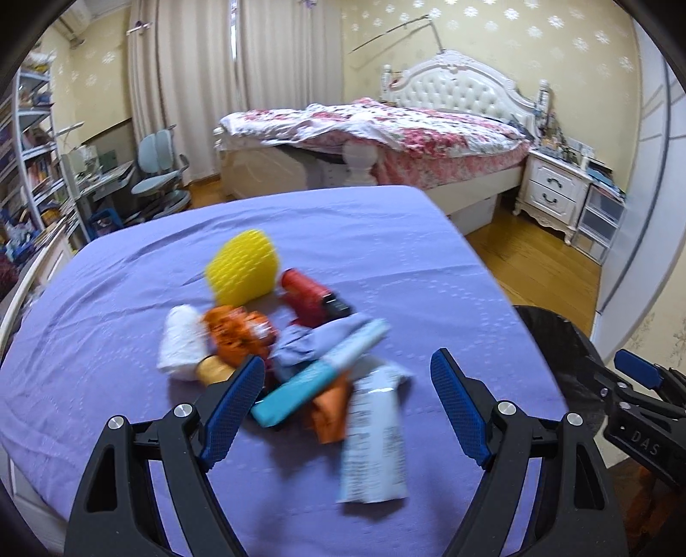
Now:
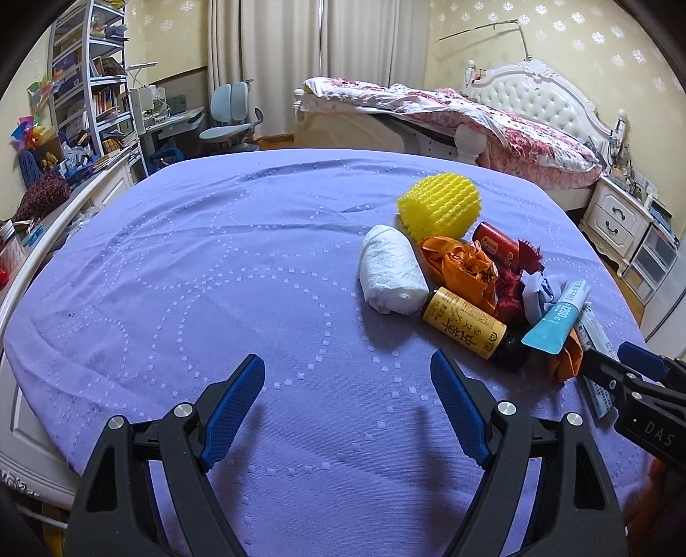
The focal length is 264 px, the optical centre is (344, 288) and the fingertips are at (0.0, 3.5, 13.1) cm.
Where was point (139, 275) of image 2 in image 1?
[60, 361]
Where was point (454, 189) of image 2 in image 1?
[242, 251]
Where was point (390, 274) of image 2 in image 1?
[161, 356]
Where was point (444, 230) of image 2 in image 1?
[227, 297]
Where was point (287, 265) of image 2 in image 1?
[135, 345]
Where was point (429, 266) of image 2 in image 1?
[210, 336]
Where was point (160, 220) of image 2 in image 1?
[72, 310]
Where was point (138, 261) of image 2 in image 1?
[60, 349]
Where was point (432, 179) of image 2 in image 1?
[230, 242]
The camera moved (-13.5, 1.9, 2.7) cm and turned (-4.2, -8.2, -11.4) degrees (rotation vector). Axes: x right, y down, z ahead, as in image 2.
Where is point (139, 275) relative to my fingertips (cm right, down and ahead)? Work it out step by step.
Match in image 1: (60, 361)
Lens distortion: too large to triangulate
Estimated depth ≈ 18.1 cm
Right of the camera ≈ -18.2 cm
Down from the camera ≈ -1.2 cm
Offset = (right, down, depth) - fingertips = (-18.2, -1.2, 18.1) - (0.0, 3.5, 13.1) = (-18.2, -4.7, 5.0) cm
If I closed now, would that point be between the fingertips? no
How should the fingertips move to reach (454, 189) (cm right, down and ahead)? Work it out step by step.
Match in image 1: (242, 251)
Lens distortion: too large to triangulate
Estimated depth ≈ 18.9 cm
Right of the camera ≈ 8.9 cm
Down from the camera ≈ -8.0 cm
Offset = (right, down, depth) - fingertips = (8.9, -8.0, 18.9) - (0.0, 3.5, 13.1) = (8.9, -11.5, 5.8) cm
If I closed now, would that point be between the fingertips? no
